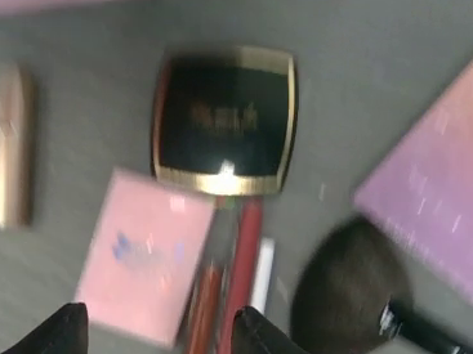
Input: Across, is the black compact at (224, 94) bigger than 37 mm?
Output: Yes.
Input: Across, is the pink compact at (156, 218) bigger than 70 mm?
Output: No.
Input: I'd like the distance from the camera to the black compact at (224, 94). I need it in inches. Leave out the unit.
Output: 10
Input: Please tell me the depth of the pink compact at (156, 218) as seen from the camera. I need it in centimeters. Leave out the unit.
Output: 27
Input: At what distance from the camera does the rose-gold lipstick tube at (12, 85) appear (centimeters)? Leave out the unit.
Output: 28
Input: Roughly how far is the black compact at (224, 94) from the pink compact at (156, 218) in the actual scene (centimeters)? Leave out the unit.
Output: 7
